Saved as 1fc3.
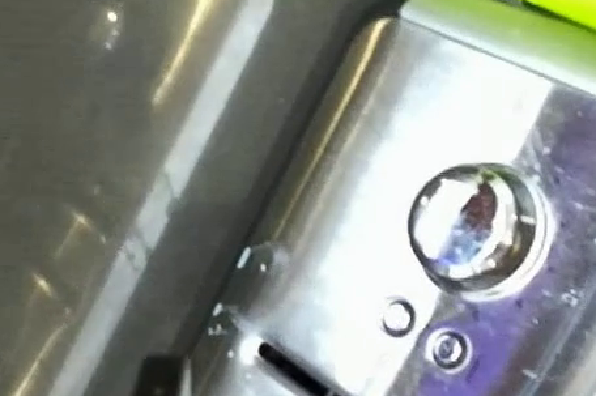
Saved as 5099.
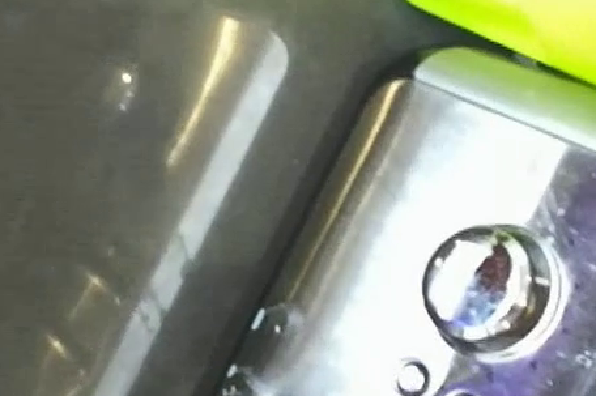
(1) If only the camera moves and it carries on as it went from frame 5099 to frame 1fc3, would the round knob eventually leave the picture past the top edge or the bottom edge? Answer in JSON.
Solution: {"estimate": "the top edge"}
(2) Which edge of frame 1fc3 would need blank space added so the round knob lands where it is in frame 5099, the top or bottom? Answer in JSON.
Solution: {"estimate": "top"}
